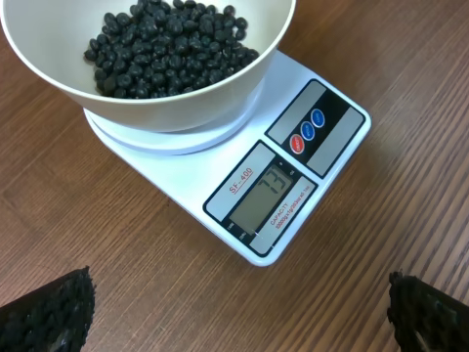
How far is the white bowl seen at (50, 27) laterally from where the fingertips are?
Left: 0.130 m
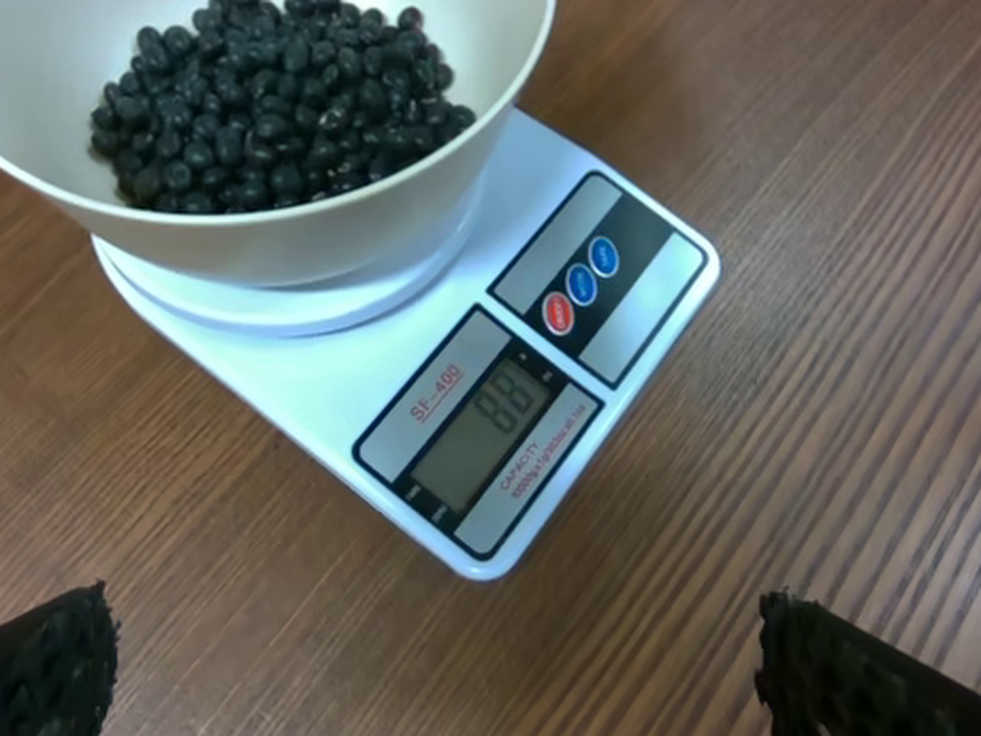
How far is the bowl seen at (15, 56) laterally from where the fingertips are?
Left: 0.130 m
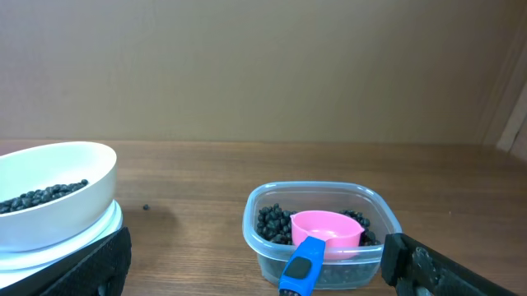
How far is the pink scoop seen at (330, 226) laterally from where the fingertips are?
Right: 0.080 m
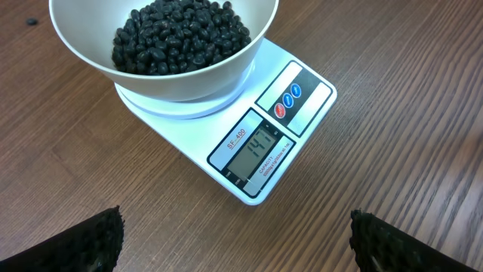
How far is the white bowl seen at (87, 20) laterally from where the fingertips are?
Left: 0.130 m
